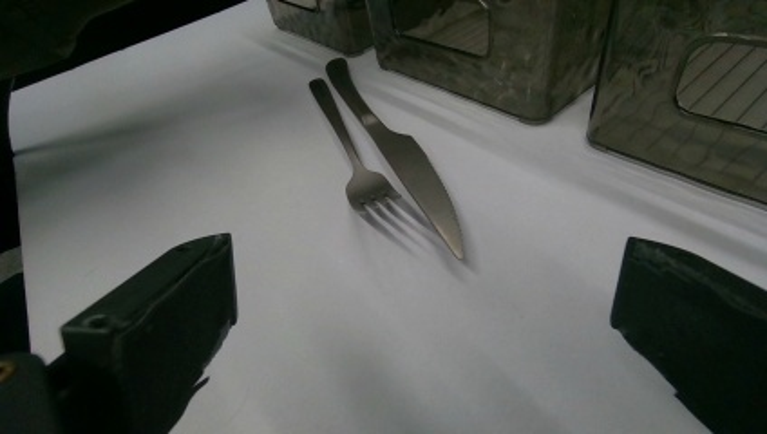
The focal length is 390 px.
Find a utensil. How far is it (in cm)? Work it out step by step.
Location: (400, 149)
Endpoints: (389, 164), (417, 144)
Span in pixels = √((417 - 389)² + (164 - 144)²) = 34 px
Physical span ≈ 2.0 cm
Distance = focal length · physical span / span in pixels = 390 · 2.0 / 34 = 22.9 cm
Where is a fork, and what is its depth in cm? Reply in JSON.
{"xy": [371, 192], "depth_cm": 20.2}
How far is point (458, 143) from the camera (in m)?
0.220
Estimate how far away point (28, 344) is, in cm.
18.3
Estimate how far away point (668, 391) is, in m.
0.116
